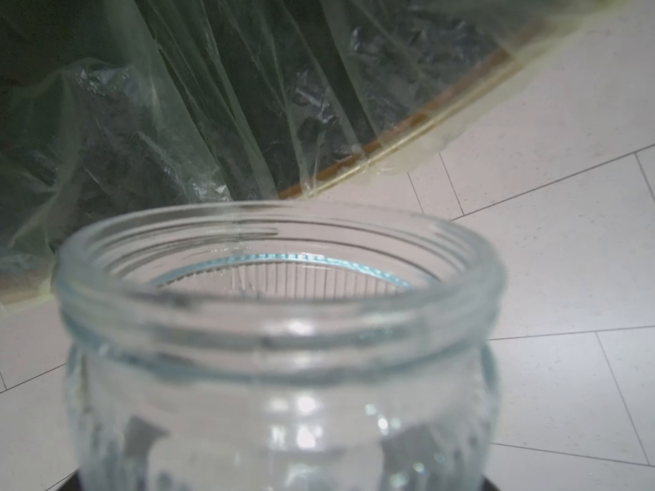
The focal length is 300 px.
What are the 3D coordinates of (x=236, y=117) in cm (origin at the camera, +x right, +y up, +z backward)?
(-4.9, 6.3, -15.7)

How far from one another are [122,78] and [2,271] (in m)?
0.090

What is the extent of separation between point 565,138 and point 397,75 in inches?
9.87

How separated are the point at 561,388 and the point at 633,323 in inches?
3.47

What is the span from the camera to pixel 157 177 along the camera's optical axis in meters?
0.144

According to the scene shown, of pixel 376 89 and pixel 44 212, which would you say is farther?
pixel 376 89

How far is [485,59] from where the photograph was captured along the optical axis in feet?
0.396

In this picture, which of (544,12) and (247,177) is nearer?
(544,12)

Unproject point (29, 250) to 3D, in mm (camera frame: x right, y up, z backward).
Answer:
(-109, -1, -95)

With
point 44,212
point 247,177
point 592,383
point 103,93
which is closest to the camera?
point 44,212

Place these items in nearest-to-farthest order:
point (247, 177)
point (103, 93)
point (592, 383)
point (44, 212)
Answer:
point (44, 212)
point (103, 93)
point (247, 177)
point (592, 383)

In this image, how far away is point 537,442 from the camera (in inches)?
14.97

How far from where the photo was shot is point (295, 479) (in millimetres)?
69

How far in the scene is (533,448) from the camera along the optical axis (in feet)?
1.262

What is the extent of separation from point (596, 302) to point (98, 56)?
417mm

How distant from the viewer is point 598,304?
325 mm

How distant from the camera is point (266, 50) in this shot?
139mm

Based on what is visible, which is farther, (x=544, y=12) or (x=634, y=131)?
(x=634, y=131)

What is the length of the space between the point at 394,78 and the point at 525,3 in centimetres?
4.2

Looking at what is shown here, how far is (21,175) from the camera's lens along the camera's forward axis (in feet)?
0.310

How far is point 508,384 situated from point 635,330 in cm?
12.1

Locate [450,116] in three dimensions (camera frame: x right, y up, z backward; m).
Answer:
(0.048, 0.049, -0.137)

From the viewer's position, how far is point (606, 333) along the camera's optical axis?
327 millimetres
